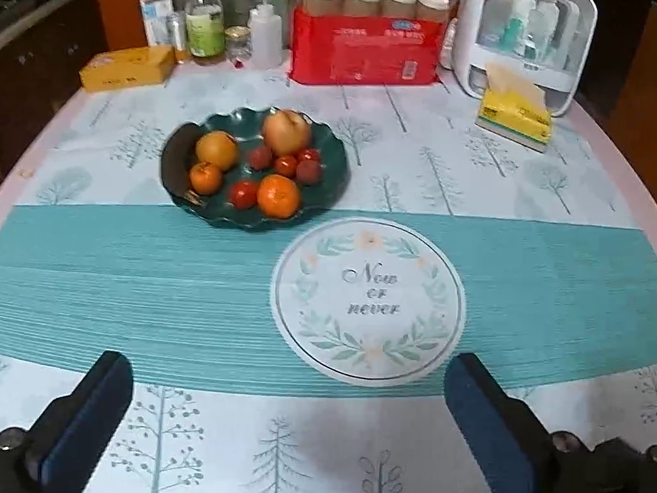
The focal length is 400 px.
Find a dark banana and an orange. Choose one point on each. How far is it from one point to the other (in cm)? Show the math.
Dark banana: pixel (176, 161), depth ~ 46.2 cm
Orange: pixel (277, 195), depth ~ 41.9 cm
Gap in the image plane ~ 13.3 cm
Depth gap = 46.2 - 41.9 = 4.3 cm
Straight-line distance = sqrt(gap in the image plane**2 + depth gap**2) = sqrt(13.3**2 + 4.3**2) = 14.0 cm
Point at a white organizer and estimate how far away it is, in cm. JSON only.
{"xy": [521, 26], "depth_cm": 58.5}
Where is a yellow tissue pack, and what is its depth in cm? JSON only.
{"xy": [511, 116], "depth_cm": 55.4}
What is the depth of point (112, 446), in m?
0.29
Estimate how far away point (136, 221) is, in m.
0.46
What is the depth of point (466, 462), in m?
0.28
